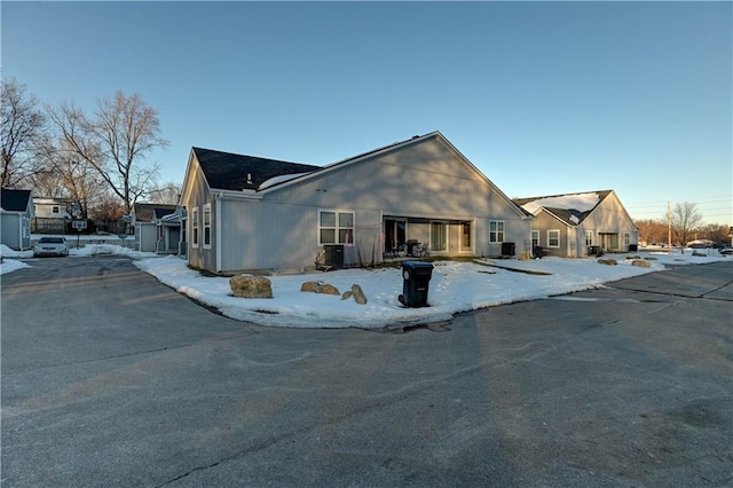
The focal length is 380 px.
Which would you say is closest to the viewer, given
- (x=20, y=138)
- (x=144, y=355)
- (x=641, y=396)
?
(x=641, y=396)

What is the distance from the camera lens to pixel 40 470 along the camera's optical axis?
98.4 inches

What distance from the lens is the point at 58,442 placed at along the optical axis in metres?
2.85

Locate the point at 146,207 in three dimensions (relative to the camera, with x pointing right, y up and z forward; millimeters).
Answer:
(-21826, 3572, 37312)

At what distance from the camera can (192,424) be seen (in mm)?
3188

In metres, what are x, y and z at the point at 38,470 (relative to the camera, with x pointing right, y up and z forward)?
(-2.18, -1.50, 2.50)

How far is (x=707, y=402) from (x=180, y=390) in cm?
542

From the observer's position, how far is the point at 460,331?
22.2ft

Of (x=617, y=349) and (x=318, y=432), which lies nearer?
(x=318, y=432)

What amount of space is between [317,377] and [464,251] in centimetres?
1809

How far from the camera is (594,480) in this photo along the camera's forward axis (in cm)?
252

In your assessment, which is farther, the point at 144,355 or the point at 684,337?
the point at 684,337

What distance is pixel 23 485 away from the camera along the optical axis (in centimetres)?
235

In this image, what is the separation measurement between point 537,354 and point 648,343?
2.26 m

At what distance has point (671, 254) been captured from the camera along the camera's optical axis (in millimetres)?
37500

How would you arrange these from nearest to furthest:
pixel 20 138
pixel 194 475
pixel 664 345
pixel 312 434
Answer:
pixel 194 475, pixel 312 434, pixel 664 345, pixel 20 138

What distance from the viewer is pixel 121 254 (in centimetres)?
3002

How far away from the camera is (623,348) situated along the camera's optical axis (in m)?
5.78

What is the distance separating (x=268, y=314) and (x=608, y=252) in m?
39.5

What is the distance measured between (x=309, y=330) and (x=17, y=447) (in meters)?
4.14

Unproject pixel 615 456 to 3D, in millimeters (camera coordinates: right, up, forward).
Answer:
(1861, -1588, 2816)

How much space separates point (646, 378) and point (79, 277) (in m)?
16.4

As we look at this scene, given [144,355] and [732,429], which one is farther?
[144,355]
